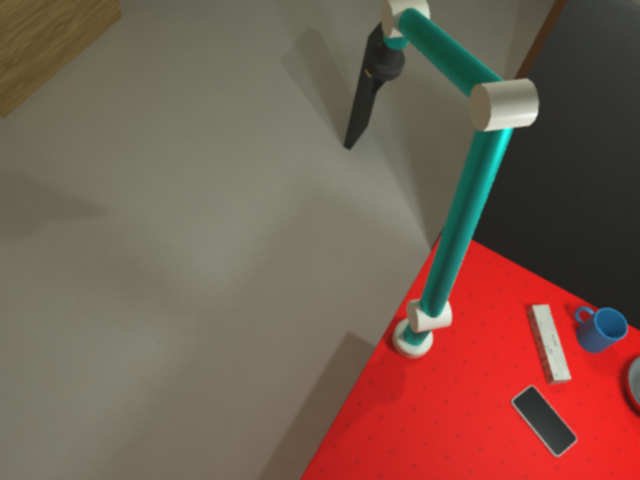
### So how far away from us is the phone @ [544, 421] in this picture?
4.9 ft

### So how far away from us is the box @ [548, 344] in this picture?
5.1 ft

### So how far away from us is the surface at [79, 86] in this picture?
8.8 ft

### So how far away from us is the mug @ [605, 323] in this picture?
5.3 ft

